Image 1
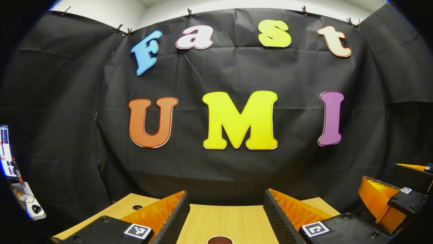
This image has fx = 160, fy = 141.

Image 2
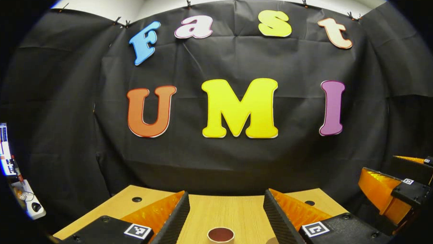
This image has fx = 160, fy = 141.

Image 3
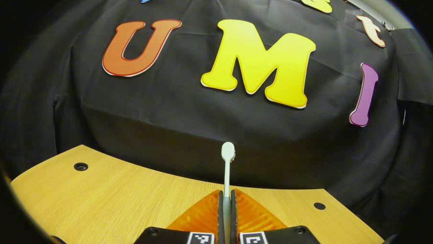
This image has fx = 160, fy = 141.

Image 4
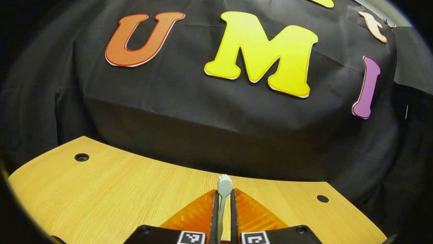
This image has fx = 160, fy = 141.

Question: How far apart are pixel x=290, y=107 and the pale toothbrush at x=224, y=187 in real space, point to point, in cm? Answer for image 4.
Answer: 37.4

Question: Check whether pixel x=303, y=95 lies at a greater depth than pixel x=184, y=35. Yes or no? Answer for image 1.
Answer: no

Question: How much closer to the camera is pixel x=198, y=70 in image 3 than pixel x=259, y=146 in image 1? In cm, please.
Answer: 20.6

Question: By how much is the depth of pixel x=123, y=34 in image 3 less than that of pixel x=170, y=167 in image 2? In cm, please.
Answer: 24.7

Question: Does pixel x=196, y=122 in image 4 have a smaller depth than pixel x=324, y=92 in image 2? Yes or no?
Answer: yes

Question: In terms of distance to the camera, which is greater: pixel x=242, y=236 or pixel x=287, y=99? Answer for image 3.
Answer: pixel x=287, y=99

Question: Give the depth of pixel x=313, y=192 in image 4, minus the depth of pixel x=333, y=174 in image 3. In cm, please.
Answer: -7.0

